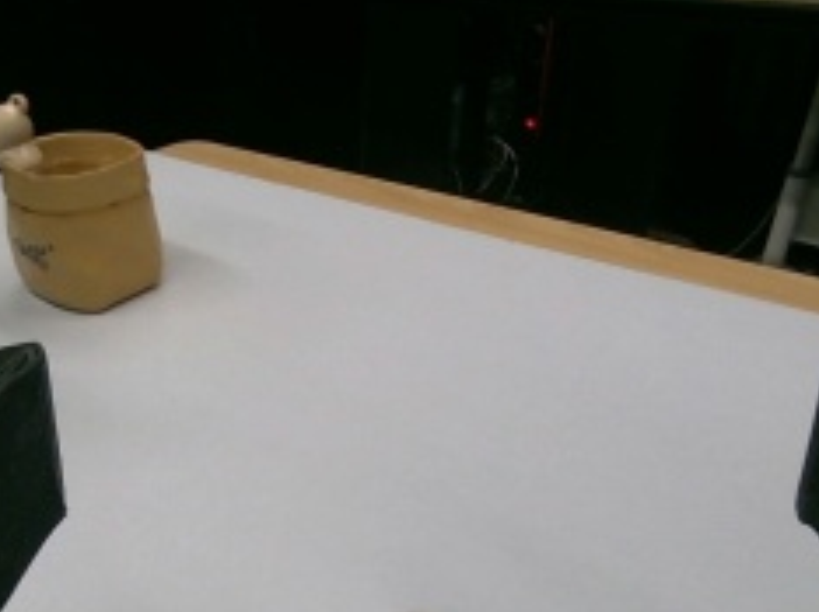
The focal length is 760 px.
camera depth of the cup: 374 mm
the cup est. width: 77 mm
